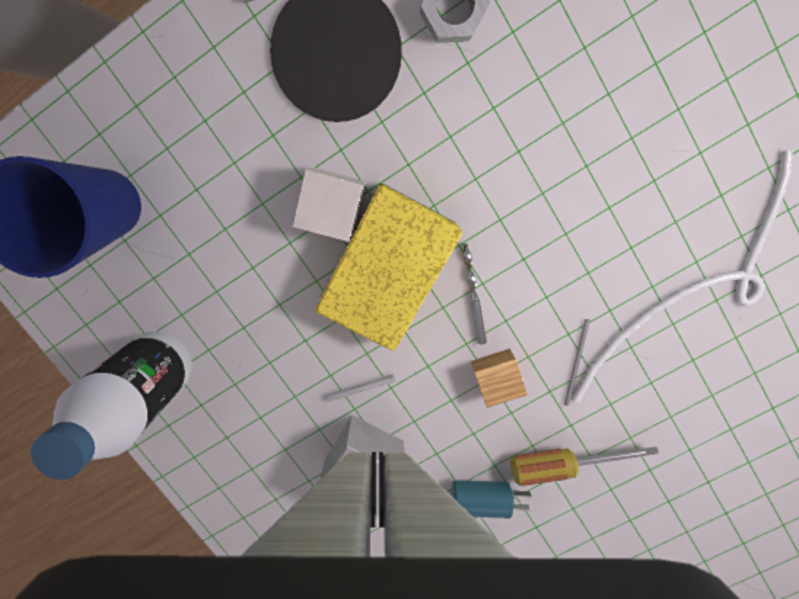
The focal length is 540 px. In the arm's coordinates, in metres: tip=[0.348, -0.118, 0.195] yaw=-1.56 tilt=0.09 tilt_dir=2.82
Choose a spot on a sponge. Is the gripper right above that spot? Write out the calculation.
Sponge: at (388, 267)
Going straight down, the gripper lands at: (387, 266)
Gap right in the picture ≈ 0.000 m
Gap up in the picture ≈ 0.000 m
Picture right, in the arm's axes = (cos(yaw), sin(yaw)) = (cos(-1.56), sin(-1.56)) = (0.011, -1.000)
Picture up, in the arm's axes = (-sin(yaw), cos(yaw)) = (1.000, 0.011)
Move = gap right × picture right + gap up × picture up = 0.000 × (0.011, -1.000) + 0.000 × (1.000, 0.011) = (0.000, 0.000) m
New position = tip + move = (0.348, -0.118) + (0.000, 0.000) = (0.348, -0.118) m
Distance to move = √(0.000² + 0.000²) = 0.000 m
Lined up (within 0.02 m)? 0.000 < 0.02, so yes
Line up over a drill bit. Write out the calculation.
Drill bit: at (474, 298)
Going straight down, the gripper lands at: (387, 266)
Gap right in the picture ≈ 0.066 m
Gap up in the picture ≈ -0.031 m
Picture right, in the arm's axes = (cos(yaw), sin(yaw)) = (cos(-1.56), sin(-1.56)) = (0.011, -1.000)
Picture up, in the arm's axes = (-sin(yaw), cos(yaw)) = (1.000, 0.011)
Move = gap right × picture right + gap up × picture up = 0.066 × (0.011, -1.000) + (-0.031) × (1.000, 0.011) = (-0.030, -0.066) m
New position = tip + move = (0.348, -0.118) + (-0.030, -0.066) = (0.318, -0.184) m
Distance to move = √((-0.030)² + (-0.066)²) = 0.072 m
Lined up before moving (within 0.02 m)? 0.072 ≥ 0.02, so no
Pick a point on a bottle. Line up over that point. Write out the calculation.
Bottle: at (112, 404)
Going straight down, the gripper lands at: (387, 266)
Gap right in the picture ≈ -0.170 m
Gap up in the picture ≈ -0.073 m
Picture right, in the arm's axes = (cos(yaw), sin(yaw)) = (cos(-1.56), sin(-1.56)) = (0.011, -1.000)
Picture up, in the arm's axes = (-sin(yaw), cos(yaw)) = (1.000, 0.011)
Move = gap right × picture right + gap up × picture up = -0.170 × (0.011, -1.000) + (-0.073) × (1.000, 0.011) = (-0.075, 0.169) m
New position = tip + move = (0.348, -0.118) + (-0.075, 0.169) = (0.273, 0.051) m
Distance to move = √((-0.075)² + 0.169²) = 0.185 m
Lined up before moving (within 0.02 m)? 0.185 ≥ 0.02, so no
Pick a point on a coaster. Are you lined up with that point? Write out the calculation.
Coaster: at (336, 50)
Going straight down, the gripper lands at: (387, 266)
Gap right in the picture ≈ -0.036 m
Gap up in the picture ≈ 0.144 m
Picture right, in the arm's axes = (cos(yaw), sin(yaw)) = (cos(-1.56), sin(-1.56)) = (0.011, -1.000)
Picture up, in the arm's axes = (-sin(yaw), cos(yaw)) = (1.000, 0.011)
Move = gap right × picture right + gap up × picture up = -0.036 × (0.011, -1.000) + 0.144 × (1.000, 0.011) = (0.144, 0.038) m
New position = tip + move = (0.348, -0.118) + (0.144, 0.038) = (0.492, -0.080) m
Distance to move = √(0.144² + 0.038²) = 0.149 m
Lined up (within 0.02 m)? 0.149 ≥ 0.02, so no
